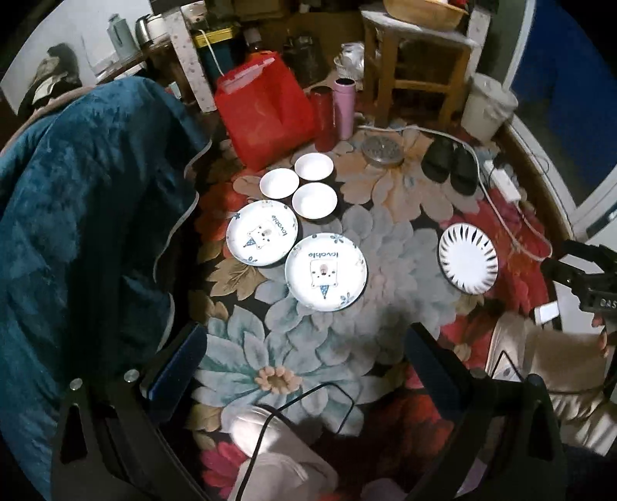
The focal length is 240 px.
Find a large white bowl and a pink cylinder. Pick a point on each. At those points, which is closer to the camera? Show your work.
Large white bowl: at (313, 200), depth ≈ 61.9 cm
Pink cylinder: at (343, 86), depth ≈ 53.9 cm
Depths: 53.9 < 61.9
Closer: pink cylinder
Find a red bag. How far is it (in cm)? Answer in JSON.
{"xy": [264, 108], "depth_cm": 50.7}
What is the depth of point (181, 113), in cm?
42.4
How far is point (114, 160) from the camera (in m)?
0.28
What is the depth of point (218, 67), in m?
0.69
